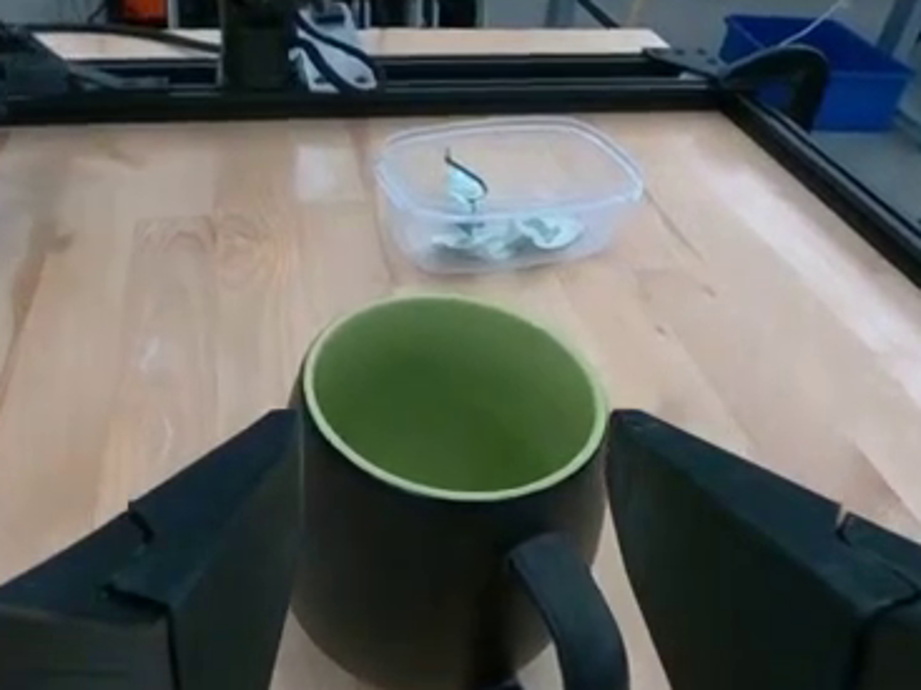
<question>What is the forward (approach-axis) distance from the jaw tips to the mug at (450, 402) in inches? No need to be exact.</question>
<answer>Around 6 inches</answer>
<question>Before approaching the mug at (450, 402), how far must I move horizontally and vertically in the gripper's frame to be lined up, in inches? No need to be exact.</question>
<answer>1 inch right and 3 inches down</answer>
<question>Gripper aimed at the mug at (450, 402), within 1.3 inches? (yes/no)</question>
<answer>No</answer>
